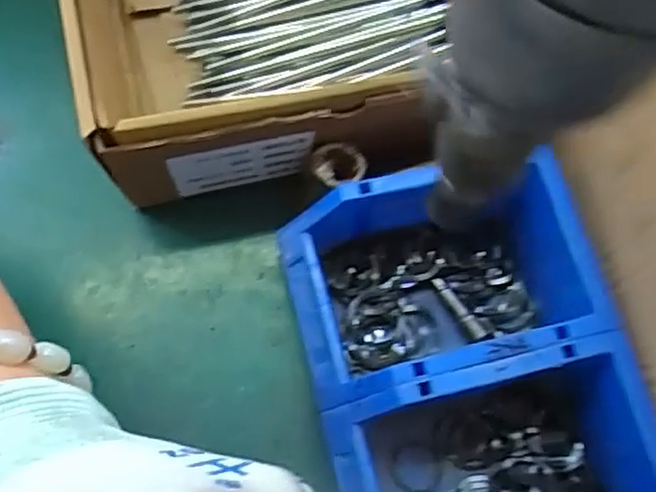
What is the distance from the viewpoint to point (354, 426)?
1.124ft

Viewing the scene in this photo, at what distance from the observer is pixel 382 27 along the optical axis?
0.431 meters

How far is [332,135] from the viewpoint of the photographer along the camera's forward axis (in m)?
0.372

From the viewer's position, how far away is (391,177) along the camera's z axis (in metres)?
0.356

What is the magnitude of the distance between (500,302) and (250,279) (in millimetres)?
153

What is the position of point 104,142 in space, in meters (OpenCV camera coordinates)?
(-0.111, -0.051, 0.336)

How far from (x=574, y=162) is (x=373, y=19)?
6.22 inches

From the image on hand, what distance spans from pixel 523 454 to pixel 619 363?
81 millimetres

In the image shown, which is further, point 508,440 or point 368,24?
point 368,24

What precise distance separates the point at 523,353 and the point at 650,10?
0.898ft

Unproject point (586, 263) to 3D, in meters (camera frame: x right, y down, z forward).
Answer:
(0.145, 0.010, 0.379)

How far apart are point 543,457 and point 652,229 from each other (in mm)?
142

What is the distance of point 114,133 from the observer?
334 mm

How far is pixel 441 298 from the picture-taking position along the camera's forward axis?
16.14 inches

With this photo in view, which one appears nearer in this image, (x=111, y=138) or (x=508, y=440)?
(x=111, y=138)

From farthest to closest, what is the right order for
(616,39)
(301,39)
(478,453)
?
(301,39), (478,453), (616,39)

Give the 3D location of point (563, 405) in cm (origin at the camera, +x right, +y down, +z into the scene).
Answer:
(13.3, 9.1, 38.2)

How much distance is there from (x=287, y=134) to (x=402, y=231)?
0.098 metres

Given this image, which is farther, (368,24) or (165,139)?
(368,24)

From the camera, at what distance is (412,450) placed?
38.4 centimetres

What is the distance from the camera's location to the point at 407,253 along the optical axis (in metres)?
0.417

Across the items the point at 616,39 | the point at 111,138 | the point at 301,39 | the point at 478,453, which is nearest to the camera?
the point at 616,39

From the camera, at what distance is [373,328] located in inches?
15.70
